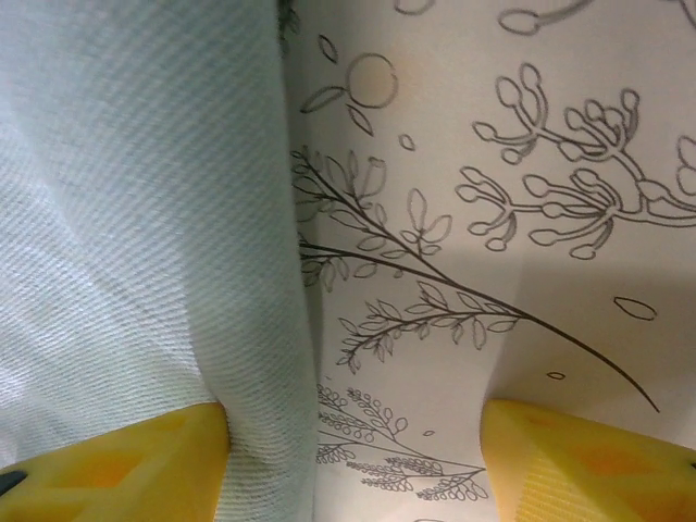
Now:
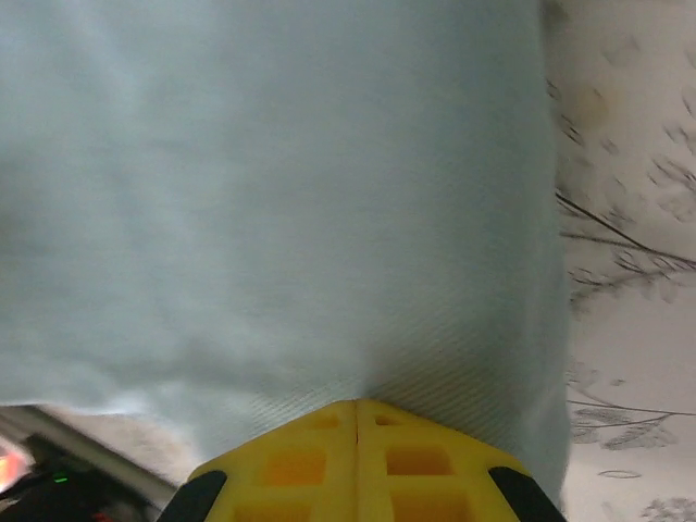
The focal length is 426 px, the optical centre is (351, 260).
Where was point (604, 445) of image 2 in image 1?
[417, 494]
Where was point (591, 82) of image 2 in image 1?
[377, 45]
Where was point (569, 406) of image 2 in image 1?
[375, 450]
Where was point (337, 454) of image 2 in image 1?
on the gripper
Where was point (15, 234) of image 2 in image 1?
out of view
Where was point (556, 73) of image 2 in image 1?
[333, 28]
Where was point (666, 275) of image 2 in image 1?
[475, 317]
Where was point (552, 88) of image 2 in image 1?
[331, 51]
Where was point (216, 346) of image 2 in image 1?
out of view
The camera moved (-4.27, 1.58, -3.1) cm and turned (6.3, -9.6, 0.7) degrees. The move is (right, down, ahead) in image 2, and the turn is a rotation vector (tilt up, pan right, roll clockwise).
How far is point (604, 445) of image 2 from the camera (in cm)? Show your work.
In image 1: (417, 494)
Lens distortion: small
Without the rotation = (417, 494) rotated by (-6.3, 9.6, -0.7) degrees = (504, 570)
Parallax in y = 570 - 445 = 125 px
Pixels from centre = 570 - 260 = 310 px
Depth = (focal length × move down - pixels from centre × move ahead) / parallax = (426 × 1.58 - 310 × (-3.1)) / 125 = (673.08 - (-961)) / 125 = 1634.08 / 125 = 13.1 cm
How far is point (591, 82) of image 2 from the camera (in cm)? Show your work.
In image 1: (377, 45)
Lens distortion: small
Without the rotation = (377, 45) rotated by (-6.3, 9.6, -0.7) degrees = (445, 96)
Parallax in x = 445 - 591 = -146 px
Pixels from centre = 445 - 351 = 94 px
Depth = (focal length × move right - pixels from centre × move ahead) / parallax = (426 × (-4.27) - 94 × (-3.1)) / (-146) = (-1819.02 - (-291.4)) / (-146) = -1527.62 / (-146) = 10.5 cm
